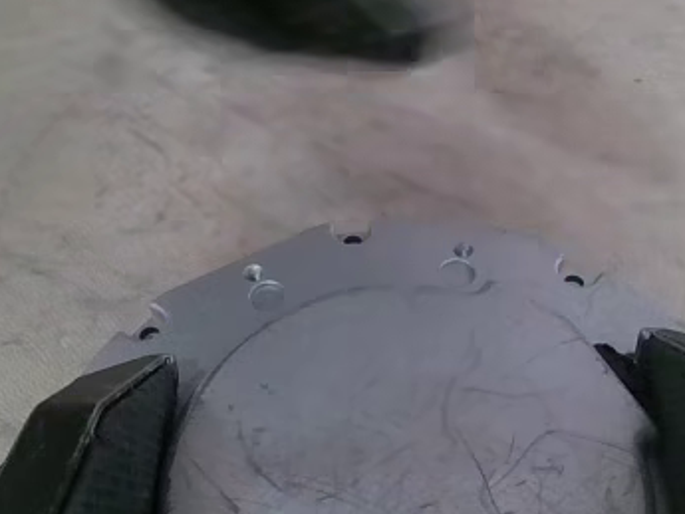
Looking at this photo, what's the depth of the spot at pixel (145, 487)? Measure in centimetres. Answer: about 8.6 cm
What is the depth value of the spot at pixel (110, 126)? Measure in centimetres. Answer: about 18.8 cm
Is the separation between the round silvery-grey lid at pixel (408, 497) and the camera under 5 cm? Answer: no
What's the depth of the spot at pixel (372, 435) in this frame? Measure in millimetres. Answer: about 92 mm
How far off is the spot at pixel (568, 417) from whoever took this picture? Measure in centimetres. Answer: about 9.4 cm
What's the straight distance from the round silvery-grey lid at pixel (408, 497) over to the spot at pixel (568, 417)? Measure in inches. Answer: about 0.9 in
